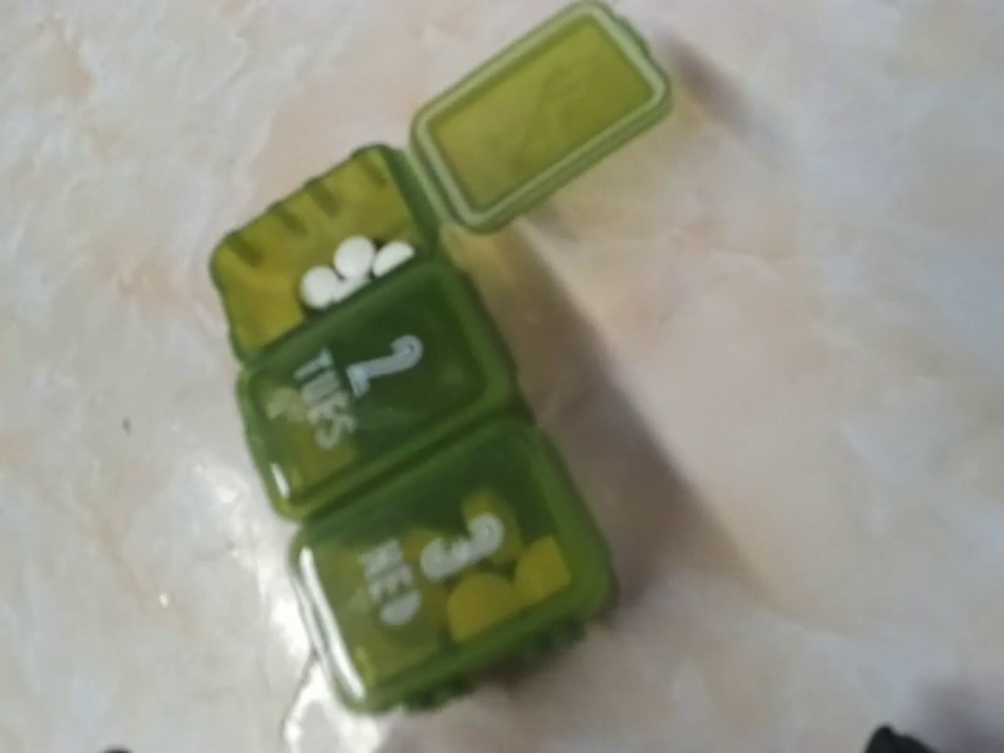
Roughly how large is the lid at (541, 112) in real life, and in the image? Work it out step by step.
Real size: about 4.1 cm
Endpoints: (433, 187), (642, 43)
Size in the image = sqrt((642 - 433)^2 + (187 - 43)^2) = 254 px
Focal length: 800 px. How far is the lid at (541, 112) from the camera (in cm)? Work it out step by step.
Distance from the camera = focal length * real size / size in the image = 800 * 4.1 / 254 = 12.9 cm
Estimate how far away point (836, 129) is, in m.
0.132
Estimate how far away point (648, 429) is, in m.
0.126
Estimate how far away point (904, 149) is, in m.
0.127
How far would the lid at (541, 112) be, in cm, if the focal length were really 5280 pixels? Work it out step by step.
Distance from the camera = focal length * real size / size in the image = 5280 * 4.1 / 254 = 85.2 cm
